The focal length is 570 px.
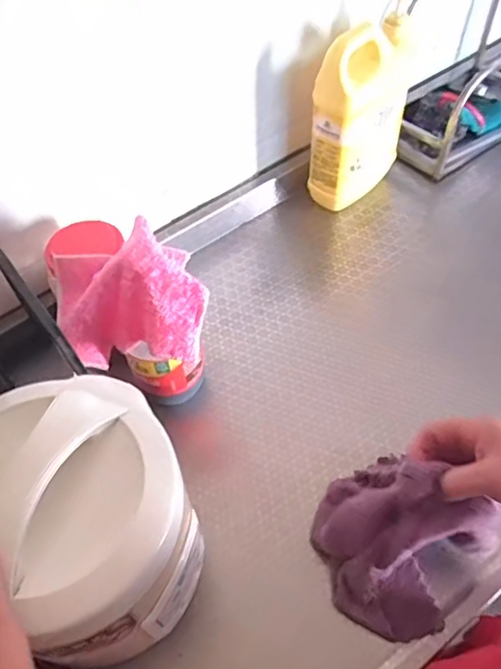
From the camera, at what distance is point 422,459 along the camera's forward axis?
19.69 inches

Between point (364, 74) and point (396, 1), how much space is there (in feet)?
0.335

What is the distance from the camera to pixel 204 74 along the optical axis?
0.725 metres

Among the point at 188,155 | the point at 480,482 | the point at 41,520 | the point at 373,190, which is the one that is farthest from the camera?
the point at 373,190

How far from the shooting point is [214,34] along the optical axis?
68.6cm

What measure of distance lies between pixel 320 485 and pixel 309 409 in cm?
10.0

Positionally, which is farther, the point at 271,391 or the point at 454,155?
the point at 454,155

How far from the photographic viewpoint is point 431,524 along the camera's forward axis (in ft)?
1.581

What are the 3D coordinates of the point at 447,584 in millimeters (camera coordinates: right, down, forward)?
(205, 261, 580)

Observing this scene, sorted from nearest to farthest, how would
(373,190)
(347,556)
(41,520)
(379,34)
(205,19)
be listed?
1. (41,520)
2. (347,556)
3. (205,19)
4. (379,34)
5. (373,190)

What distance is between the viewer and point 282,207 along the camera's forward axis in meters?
0.896

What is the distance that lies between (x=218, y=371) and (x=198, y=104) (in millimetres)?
342

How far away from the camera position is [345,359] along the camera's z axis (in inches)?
28.76

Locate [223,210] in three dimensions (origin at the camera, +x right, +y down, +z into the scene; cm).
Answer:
(-4.0, -17.1, 81.6)

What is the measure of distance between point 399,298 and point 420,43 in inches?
18.61

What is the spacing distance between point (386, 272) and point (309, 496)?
363 millimetres

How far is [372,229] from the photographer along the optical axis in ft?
2.901

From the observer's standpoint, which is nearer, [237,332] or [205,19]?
[205,19]

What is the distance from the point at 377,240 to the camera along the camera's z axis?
86.8 cm

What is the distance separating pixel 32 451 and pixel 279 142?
0.603m

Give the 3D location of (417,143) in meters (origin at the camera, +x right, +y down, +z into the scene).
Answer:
(0.264, -0.299, 0.945)

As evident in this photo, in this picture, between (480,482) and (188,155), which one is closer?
(480,482)

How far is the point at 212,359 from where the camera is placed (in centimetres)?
73.8
